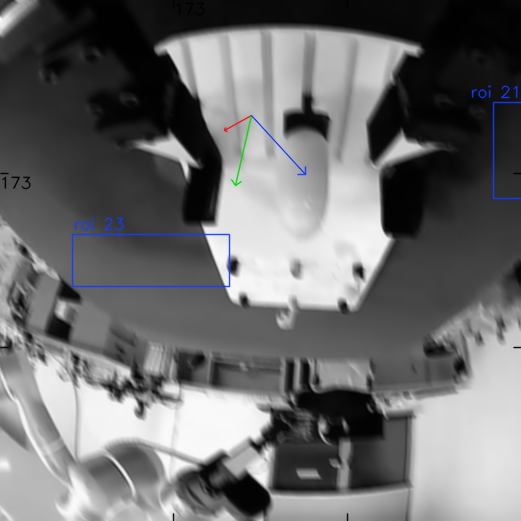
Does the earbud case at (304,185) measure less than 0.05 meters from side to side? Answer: yep
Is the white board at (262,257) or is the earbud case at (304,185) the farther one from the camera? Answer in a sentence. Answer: The white board, it's more distant.
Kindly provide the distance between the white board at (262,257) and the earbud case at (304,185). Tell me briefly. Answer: approx 0.150 meters
